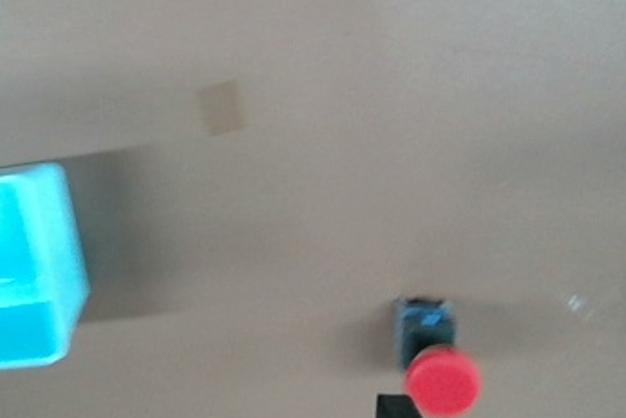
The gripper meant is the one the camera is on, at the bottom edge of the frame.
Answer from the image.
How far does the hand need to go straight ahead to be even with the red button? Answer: 194mm
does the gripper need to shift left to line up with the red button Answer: no
